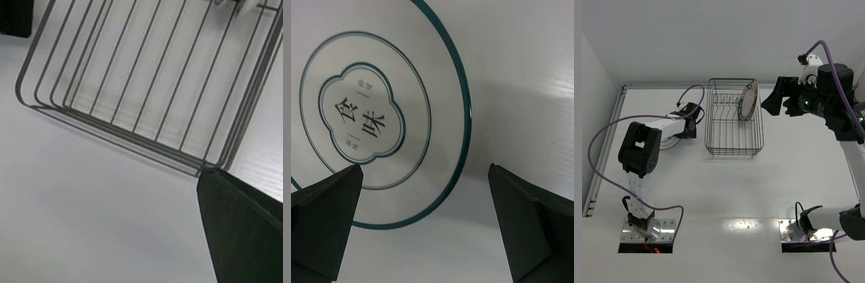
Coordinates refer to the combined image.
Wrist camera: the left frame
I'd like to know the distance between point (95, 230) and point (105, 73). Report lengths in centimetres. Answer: around 20.1 cm
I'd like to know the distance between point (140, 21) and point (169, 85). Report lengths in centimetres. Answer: around 9.7 cm
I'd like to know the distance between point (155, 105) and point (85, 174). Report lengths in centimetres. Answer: around 12.4 cm
